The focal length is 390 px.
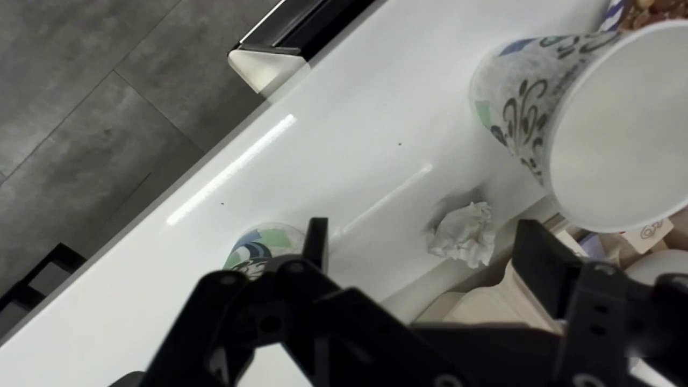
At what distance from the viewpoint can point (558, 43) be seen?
0.188 m

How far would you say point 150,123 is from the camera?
1.126m

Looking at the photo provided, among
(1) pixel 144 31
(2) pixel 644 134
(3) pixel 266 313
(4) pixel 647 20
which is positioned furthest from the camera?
(1) pixel 144 31

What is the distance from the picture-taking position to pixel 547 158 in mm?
162

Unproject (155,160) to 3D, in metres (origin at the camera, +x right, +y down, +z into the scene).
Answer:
(-0.568, -0.101, 1.168)

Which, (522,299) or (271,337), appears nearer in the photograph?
(271,337)

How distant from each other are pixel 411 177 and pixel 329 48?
0.106 metres

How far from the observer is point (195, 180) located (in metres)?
0.276

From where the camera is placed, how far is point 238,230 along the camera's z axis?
295 millimetres

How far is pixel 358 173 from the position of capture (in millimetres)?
285

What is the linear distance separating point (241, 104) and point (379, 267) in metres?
0.928

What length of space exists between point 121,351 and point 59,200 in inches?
43.23

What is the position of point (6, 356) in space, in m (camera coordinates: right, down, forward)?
(-0.279, 0.132, 0.323)

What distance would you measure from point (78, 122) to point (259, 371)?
1.071 metres

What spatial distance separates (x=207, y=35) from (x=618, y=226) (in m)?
1.094

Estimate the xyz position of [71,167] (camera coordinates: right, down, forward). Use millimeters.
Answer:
(-806, -81, 1154)

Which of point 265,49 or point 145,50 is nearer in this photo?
point 265,49

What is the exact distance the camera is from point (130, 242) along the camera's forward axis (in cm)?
29.1

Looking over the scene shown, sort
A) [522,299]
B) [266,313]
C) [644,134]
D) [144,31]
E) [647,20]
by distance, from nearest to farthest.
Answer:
[266,313] → [644,134] → [647,20] → [522,299] → [144,31]

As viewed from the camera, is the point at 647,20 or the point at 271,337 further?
the point at 647,20

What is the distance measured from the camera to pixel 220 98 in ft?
3.660

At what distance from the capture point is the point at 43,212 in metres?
1.199
